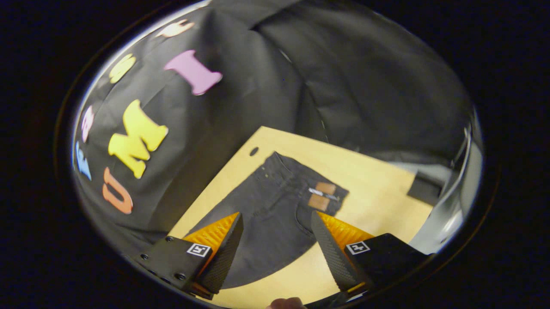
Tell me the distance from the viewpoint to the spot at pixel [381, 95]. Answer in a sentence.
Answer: The distance from the camera to the spot at pixel [381, 95] is 18 inches.
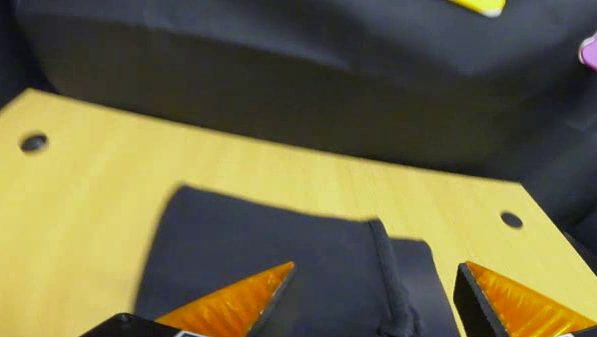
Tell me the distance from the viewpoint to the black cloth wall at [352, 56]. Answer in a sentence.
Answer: The distance from the camera to the black cloth wall at [352, 56] is 16 inches.
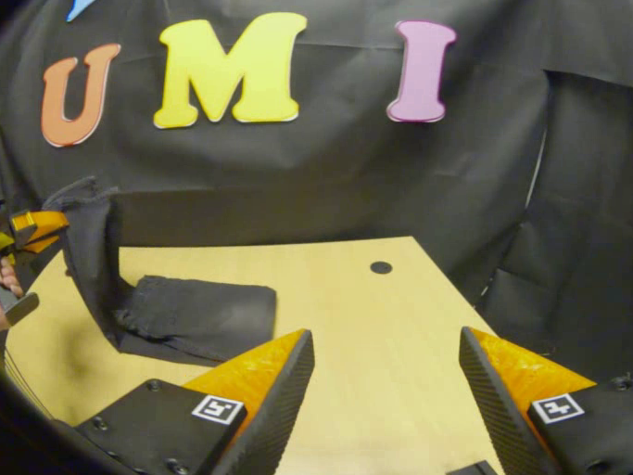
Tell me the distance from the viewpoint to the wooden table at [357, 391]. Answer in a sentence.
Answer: The distance from the camera to the wooden table at [357, 391] is 15 inches.
